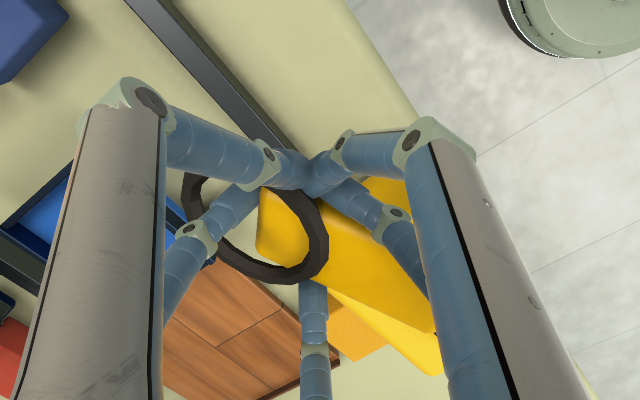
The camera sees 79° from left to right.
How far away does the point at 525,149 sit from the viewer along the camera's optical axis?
1.258 metres

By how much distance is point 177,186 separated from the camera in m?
0.454

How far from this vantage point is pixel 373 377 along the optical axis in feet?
2.134

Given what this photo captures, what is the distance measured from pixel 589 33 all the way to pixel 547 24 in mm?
96

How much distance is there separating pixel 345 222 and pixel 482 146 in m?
1.212

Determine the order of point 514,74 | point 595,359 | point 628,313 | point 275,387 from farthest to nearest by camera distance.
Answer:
point 595,359 → point 628,313 → point 514,74 → point 275,387

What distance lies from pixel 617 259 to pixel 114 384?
189.6cm

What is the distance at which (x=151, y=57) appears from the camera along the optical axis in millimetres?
380

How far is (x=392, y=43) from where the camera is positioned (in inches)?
42.49

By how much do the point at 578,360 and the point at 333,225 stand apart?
218.5 cm

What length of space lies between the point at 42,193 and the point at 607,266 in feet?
6.013

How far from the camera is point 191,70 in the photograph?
1.177 feet

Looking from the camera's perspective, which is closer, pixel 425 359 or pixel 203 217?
pixel 203 217

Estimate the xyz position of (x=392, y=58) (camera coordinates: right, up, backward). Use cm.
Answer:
(20.5, 40.0, -110.0)

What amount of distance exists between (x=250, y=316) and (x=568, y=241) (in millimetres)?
1375

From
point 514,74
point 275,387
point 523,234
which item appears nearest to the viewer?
point 275,387

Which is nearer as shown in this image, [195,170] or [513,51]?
[195,170]

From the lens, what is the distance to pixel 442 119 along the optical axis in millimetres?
1197

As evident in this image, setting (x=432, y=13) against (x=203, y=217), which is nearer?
(x=203, y=217)

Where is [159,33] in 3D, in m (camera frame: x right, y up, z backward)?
(-0.141, 0.146, -0.342)

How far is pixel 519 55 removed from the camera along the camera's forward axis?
1.106m

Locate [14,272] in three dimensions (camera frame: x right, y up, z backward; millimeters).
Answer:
(-373, -89, -475)

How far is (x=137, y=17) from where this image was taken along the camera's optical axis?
0.362 metres
